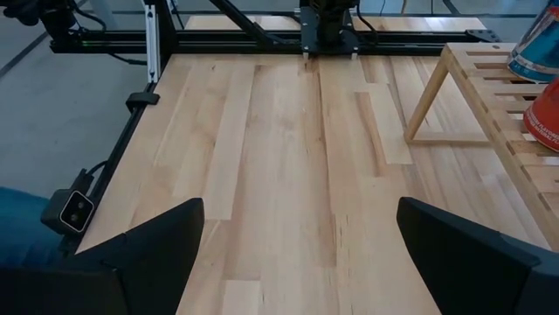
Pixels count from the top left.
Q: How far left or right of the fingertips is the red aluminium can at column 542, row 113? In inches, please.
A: Maybe 8.3 in right.
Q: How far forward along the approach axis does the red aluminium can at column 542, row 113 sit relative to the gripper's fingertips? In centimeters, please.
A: Roughly 13.8 cm.
